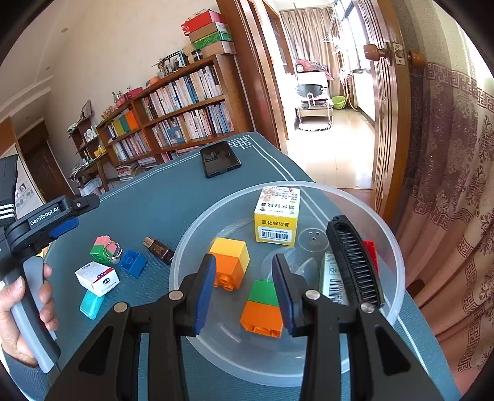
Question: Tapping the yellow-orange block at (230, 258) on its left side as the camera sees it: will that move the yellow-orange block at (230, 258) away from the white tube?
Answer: no

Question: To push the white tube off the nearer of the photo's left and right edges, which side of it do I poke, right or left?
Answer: left

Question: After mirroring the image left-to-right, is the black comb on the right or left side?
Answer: left

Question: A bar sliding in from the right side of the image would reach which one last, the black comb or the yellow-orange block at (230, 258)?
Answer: the yellow-orange block

